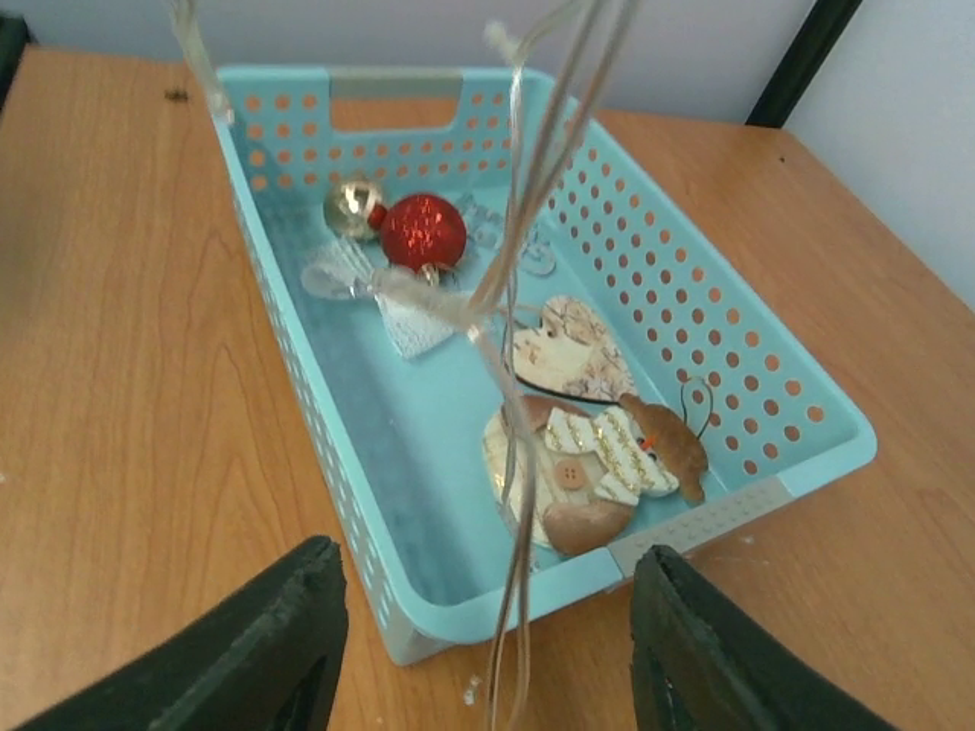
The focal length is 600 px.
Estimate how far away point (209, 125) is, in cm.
40.4
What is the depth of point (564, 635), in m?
0.243
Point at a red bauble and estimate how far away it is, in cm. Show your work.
Position in the image: (421, 232)
Edge pixels: (383, 246), (461, 221)
Size in the image = sqrt((461 - 383)^2 + (246 - 221)^2) = 82 px
True size: about 4.6 cm
Depth = focal length * true size / size in the image = 600 * 4.6 / 82 = 33.7 cm
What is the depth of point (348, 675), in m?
0.214
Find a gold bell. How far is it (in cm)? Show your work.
Position in the image: (354, 197)
Edge pixels: (347, 236), (358, 175)
Size in the image = sqrt((358 - 347)^2 + (236 - 175)^2) = 62 px
True size: about 3.6 cm
Depth = focal length * true size / size in the image = 600 * 3.6 / 62 = 34.8 cm
